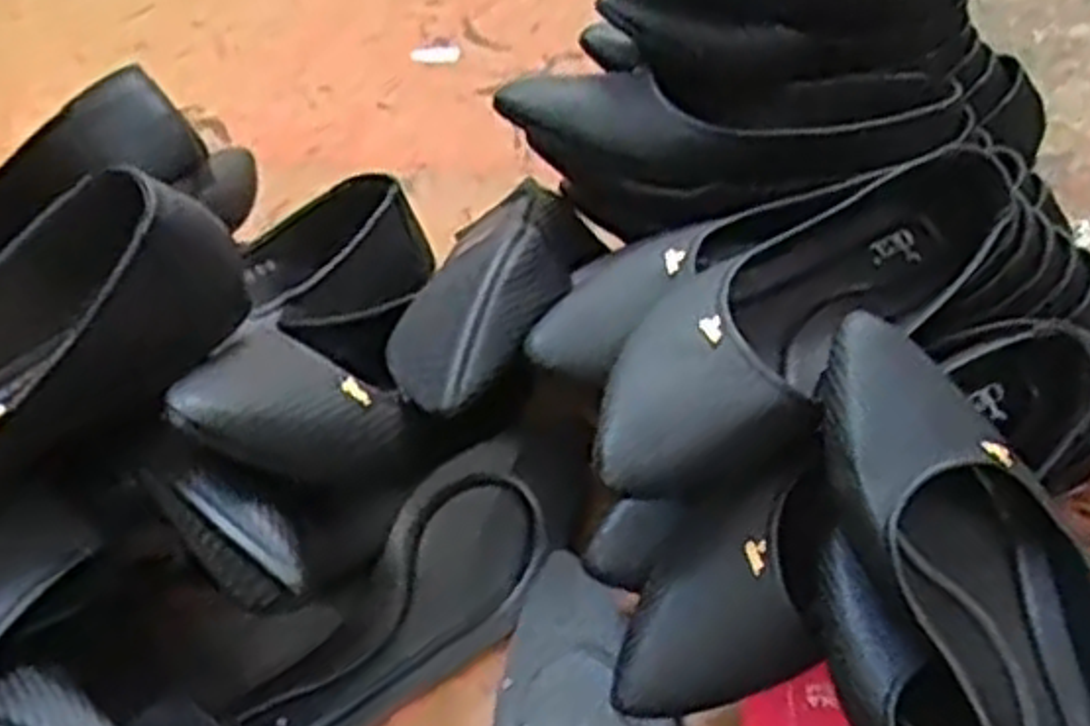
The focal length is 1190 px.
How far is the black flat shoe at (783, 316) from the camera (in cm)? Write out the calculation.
Opposite edges: (596, 465), (1006, 177)
Physical size across the view ≈ 23.1 cm
Size in the image = sqrt((1006 - 596)^2 + (465 - 177)^2) = 501 px
Depth = focal length * physical size / size in the image = 1190 * 23.1 / 501 = 54.9 cm
